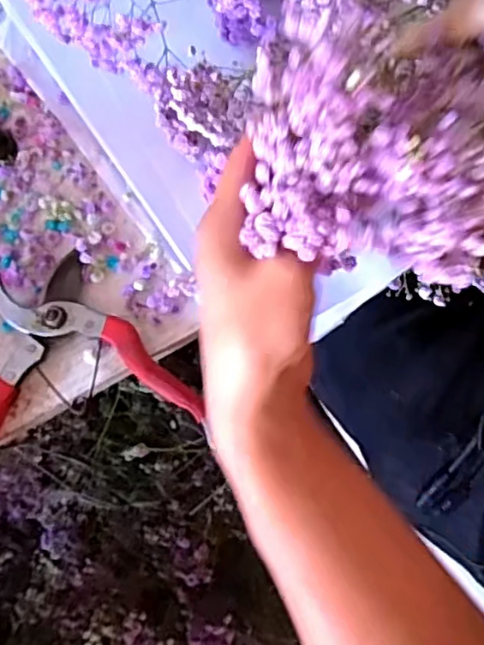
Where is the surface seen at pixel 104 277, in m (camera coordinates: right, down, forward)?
(-0.097, -0.040, 0.446)

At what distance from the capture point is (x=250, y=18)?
0.454 metres

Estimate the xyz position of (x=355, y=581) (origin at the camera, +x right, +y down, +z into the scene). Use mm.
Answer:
(52, 107, 288)

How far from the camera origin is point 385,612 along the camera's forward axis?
28.5 centimetres

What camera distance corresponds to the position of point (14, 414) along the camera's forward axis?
16.92 inches

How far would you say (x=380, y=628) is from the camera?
0.285 meters

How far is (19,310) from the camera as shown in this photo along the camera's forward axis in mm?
434

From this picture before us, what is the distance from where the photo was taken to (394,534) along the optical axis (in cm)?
31.3

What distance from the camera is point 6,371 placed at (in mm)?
421

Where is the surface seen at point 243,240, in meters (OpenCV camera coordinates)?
(0.002, -0.044, 0.289)

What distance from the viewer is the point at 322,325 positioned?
0.419 meters

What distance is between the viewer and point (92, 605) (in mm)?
785
